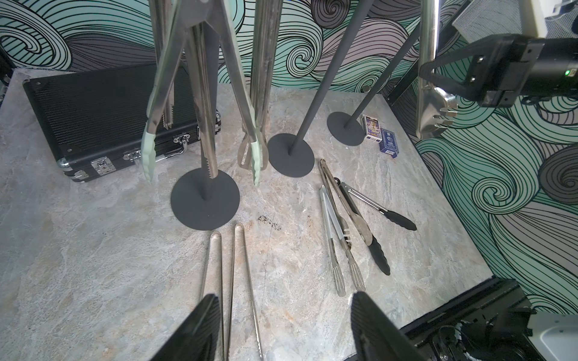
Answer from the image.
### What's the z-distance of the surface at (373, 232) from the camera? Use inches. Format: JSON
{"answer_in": 21}

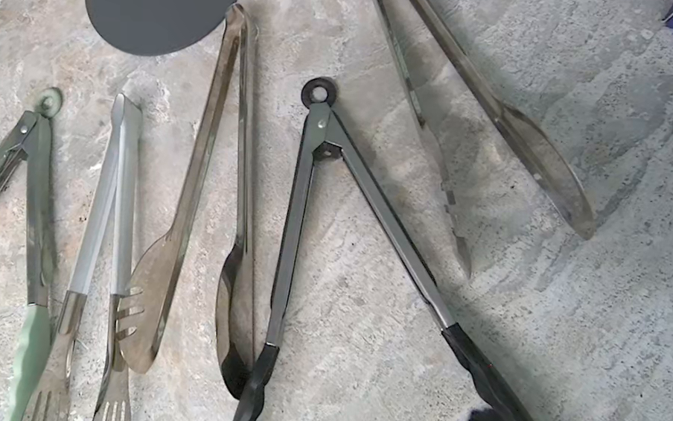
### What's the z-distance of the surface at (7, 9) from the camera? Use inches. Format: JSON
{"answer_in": 15}

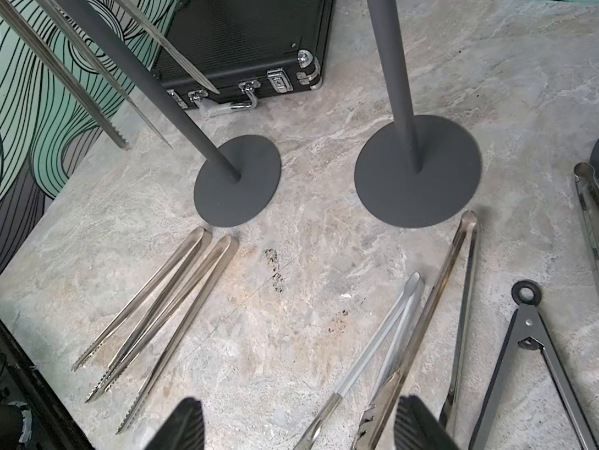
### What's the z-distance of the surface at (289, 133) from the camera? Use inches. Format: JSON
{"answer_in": 21}

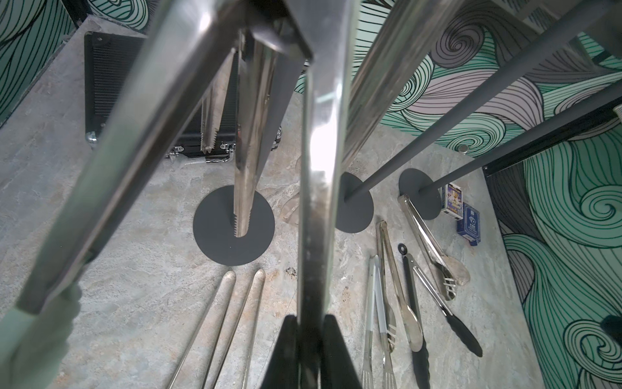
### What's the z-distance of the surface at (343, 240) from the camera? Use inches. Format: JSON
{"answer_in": 18}

